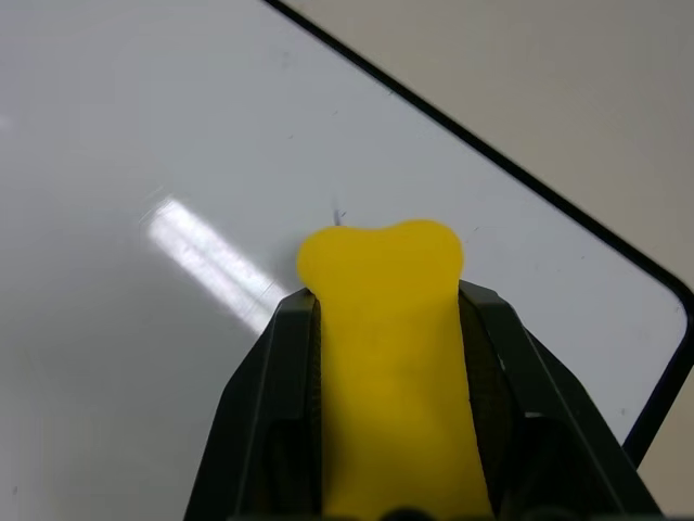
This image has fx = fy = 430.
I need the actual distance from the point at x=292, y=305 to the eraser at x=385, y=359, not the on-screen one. ~2.2 centimetres
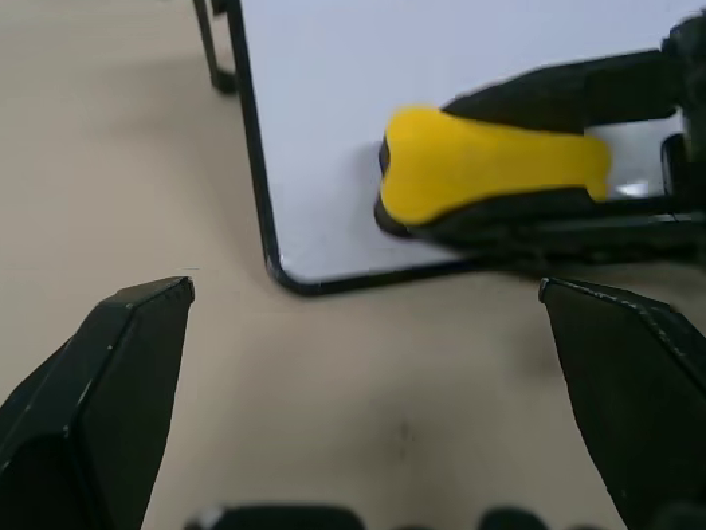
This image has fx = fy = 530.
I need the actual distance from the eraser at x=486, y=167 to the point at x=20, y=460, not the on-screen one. ~13.1 centimetres
